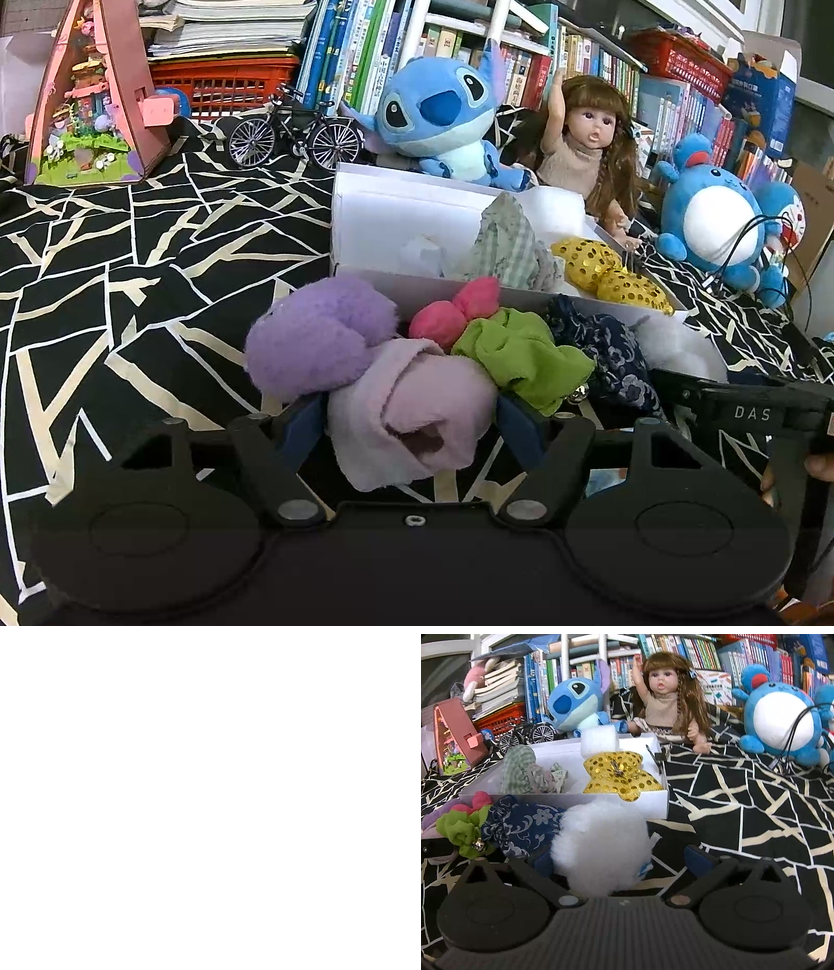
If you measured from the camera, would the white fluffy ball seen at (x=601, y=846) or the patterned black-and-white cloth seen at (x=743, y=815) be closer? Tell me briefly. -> Closer: the white fluffy ball
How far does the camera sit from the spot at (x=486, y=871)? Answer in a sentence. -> The spot at (x=486, y=871) sits about 6.3 centimeters away.
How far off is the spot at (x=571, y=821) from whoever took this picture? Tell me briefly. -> 14.0 centimeters from the camera.
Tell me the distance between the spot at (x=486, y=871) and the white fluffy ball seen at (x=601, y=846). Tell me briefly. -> Somewhere around 7.4 centimeters.
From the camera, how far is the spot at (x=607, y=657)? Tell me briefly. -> 41.2 centimeters, roughly.
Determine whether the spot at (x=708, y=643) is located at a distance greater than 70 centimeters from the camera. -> no
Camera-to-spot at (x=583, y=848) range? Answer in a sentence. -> I'd say 12.1 centimeters.
